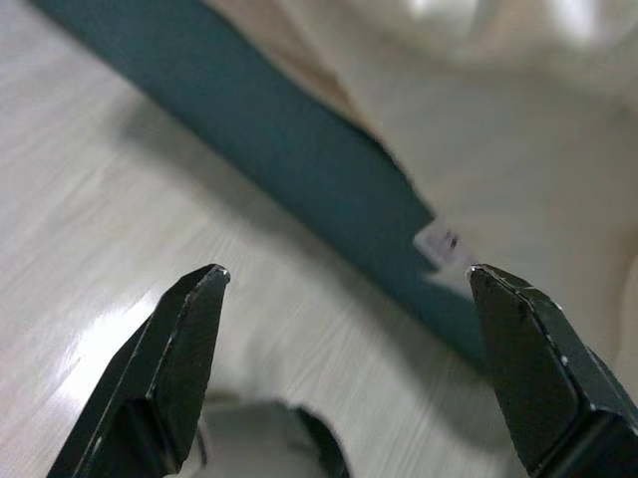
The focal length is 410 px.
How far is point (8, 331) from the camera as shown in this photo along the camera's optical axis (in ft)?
1.34

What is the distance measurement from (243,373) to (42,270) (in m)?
0.25

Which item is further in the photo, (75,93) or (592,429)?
(75,93)

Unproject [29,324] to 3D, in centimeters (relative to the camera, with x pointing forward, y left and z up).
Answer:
(41.8, 30.4, -9.1)

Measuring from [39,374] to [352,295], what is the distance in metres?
0.37

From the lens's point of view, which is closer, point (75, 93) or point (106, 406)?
point (106, 406)

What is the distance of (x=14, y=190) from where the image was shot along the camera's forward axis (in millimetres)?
451

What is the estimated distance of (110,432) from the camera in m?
0.06

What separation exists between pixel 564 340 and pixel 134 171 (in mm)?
525

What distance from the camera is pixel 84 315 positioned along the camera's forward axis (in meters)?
0.44

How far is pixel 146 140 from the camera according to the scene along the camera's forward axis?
525 millimetres

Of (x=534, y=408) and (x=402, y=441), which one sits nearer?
(x=534, y=408)

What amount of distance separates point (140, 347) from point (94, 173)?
0.49m

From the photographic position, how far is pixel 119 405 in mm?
64

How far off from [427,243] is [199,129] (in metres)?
0.34

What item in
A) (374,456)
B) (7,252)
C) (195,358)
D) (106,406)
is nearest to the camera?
(106,406)

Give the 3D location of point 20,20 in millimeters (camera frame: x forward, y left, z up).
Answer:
(514, 383, 277)

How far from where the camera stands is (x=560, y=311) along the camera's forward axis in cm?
8.2

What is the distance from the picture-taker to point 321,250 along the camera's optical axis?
568mm

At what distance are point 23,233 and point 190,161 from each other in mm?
206

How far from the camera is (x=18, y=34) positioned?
507mm

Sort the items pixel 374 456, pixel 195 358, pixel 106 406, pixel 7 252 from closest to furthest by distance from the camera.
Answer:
pixel 106 406 < pixel 195 358 < pixel 7 252 < pixel 374 456

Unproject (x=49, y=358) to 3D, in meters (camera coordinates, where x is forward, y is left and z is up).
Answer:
(0.415, 0.282, -0.125)
